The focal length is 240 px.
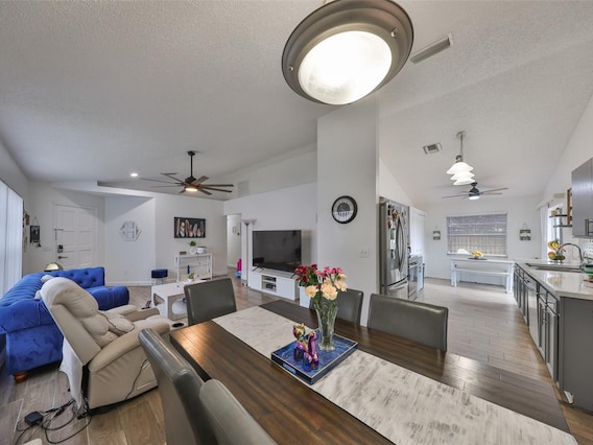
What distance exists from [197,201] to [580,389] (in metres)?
7.76

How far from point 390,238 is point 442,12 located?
83.3 inches

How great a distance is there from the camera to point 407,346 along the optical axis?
1.39 meters

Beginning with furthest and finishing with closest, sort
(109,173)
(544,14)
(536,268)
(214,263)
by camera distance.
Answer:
(214,263) → (109,173) → (536,268) → (544,14)

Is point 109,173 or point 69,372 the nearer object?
point 69,372

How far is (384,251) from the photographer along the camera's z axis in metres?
2.83

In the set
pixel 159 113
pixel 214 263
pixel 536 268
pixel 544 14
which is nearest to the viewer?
pixel 544 14

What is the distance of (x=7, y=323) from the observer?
2.06 meters

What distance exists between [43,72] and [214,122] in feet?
5.26

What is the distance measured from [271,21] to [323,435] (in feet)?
7.61

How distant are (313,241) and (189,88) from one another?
3.35m

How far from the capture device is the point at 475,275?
6499 mm

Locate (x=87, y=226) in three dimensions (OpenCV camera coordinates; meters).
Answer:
(-5.58, 0.10, 6.14)

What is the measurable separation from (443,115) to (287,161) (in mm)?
3105

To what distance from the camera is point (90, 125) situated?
9.81 feet

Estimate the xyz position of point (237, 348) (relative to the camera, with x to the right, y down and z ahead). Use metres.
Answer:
(-0.35, 0.73, 1.37)

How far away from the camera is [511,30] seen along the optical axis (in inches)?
74.3

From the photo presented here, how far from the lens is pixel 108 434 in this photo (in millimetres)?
1661

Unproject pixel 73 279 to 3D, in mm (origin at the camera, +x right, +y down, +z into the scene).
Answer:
(-3847, 982, 3972)

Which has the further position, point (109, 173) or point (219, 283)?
point (109, 173)

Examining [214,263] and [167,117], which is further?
[214,263]

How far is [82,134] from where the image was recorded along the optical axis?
10.6 ft

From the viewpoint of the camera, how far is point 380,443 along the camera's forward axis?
2.47ft
